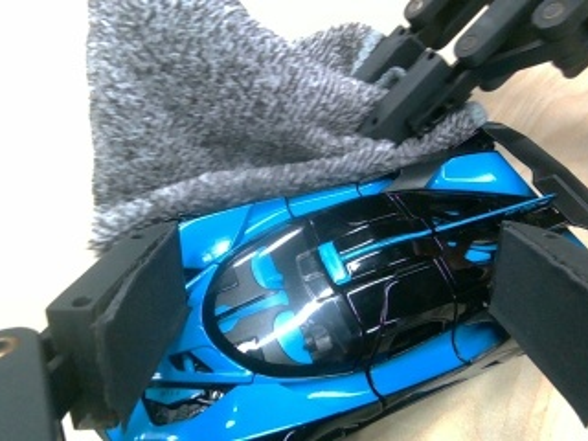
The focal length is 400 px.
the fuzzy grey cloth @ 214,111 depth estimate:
11.9 cm.
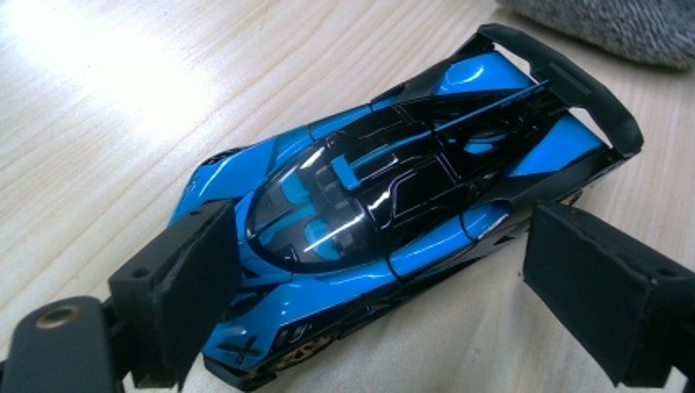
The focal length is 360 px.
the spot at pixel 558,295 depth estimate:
7.9 cm.
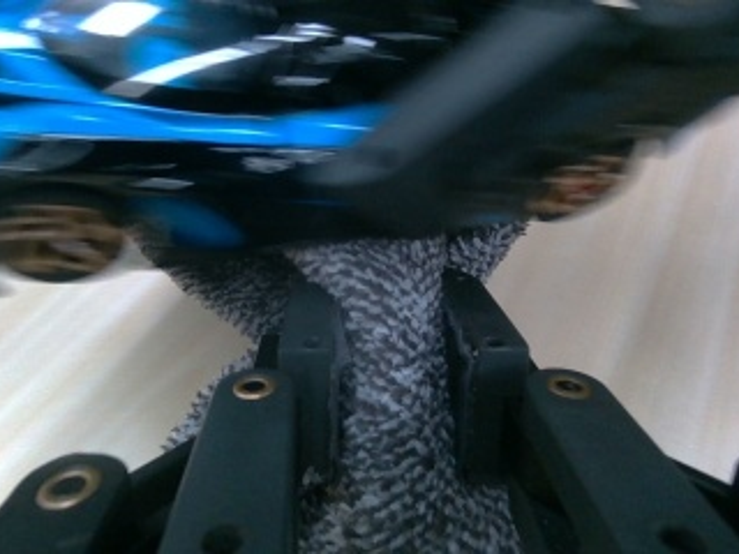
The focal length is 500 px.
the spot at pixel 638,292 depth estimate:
20.5 cm.
